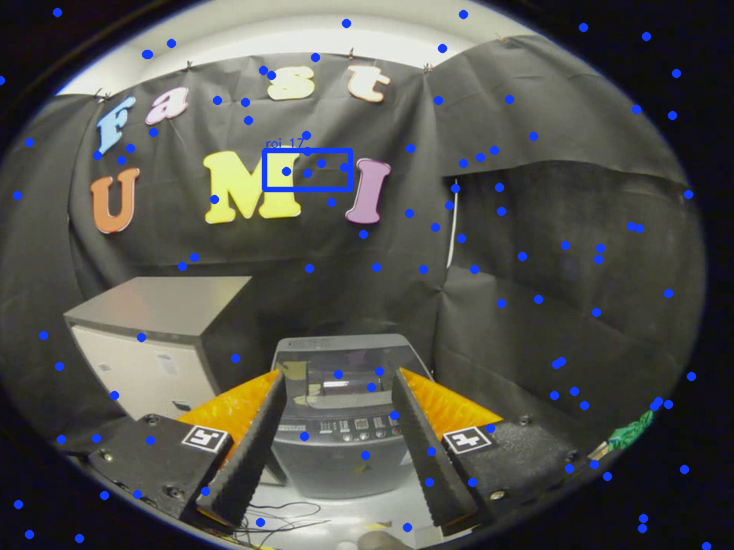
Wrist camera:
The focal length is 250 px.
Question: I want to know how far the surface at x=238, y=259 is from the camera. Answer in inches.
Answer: That's 31.9 inches.

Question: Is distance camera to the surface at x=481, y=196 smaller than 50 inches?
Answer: Yes.

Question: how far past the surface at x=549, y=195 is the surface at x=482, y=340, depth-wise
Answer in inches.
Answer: Around 12.1 inches, I think.

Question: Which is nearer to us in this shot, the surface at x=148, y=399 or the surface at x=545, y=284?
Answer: The surface at x=148, y=399 is the nearer one.

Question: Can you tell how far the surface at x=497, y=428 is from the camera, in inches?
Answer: 2.6 inches from the camera.

